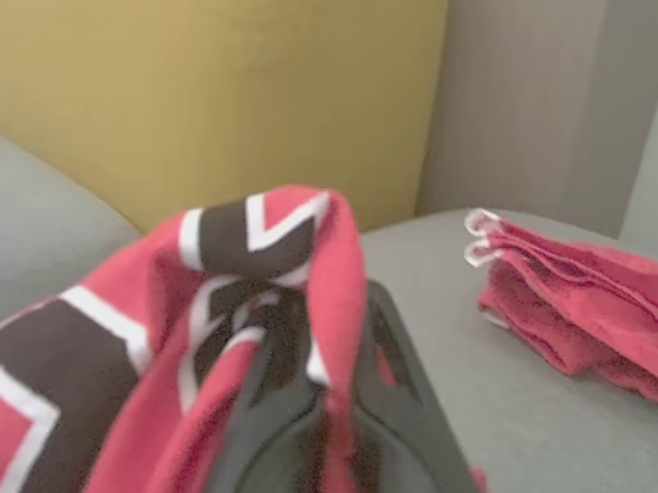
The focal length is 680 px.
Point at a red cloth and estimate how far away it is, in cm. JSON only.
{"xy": [624, 319], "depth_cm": 35.6}
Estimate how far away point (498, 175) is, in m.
0.778
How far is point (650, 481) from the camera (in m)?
0.310
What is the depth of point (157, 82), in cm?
62.9
